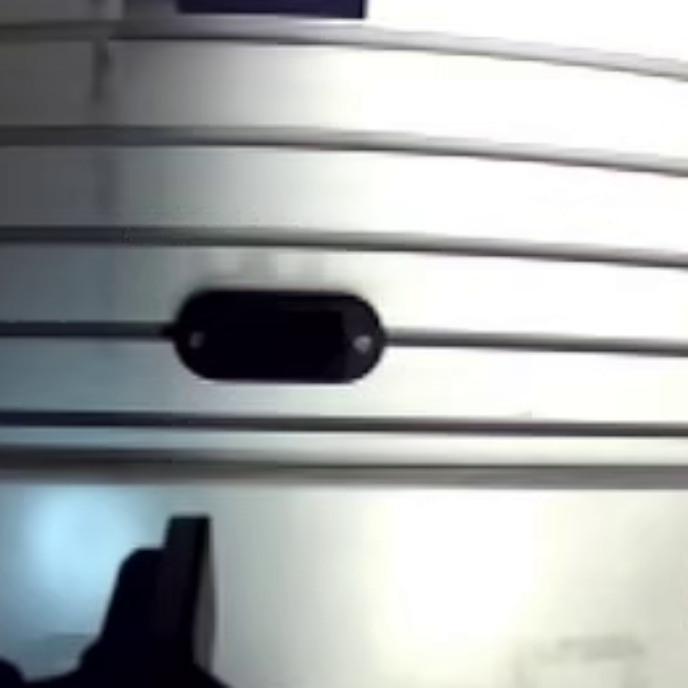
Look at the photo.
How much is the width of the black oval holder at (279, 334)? Something like 4.6cm.
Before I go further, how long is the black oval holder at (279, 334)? Looks like 11.0cm.
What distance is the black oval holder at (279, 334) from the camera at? 49.7cm, roughly.
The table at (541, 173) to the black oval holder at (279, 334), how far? I get 15.2cm.
